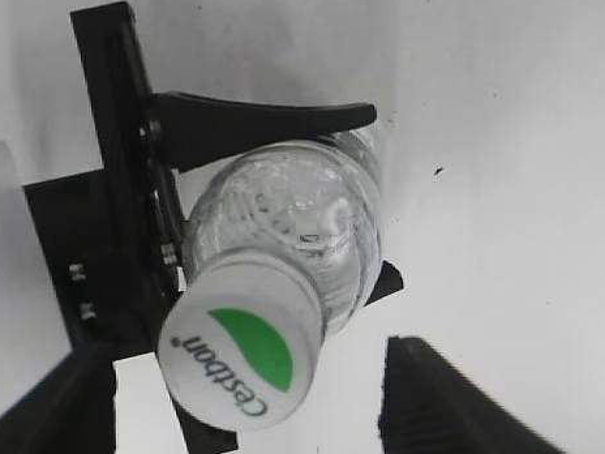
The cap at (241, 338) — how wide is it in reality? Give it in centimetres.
about 3.0 cm

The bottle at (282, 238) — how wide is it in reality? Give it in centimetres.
about 5.6 cm

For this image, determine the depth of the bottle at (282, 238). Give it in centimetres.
about 17.6 cm

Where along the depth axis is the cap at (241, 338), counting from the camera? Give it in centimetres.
about 12.4 cm

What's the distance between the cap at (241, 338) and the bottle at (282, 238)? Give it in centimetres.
about 5.7 cm

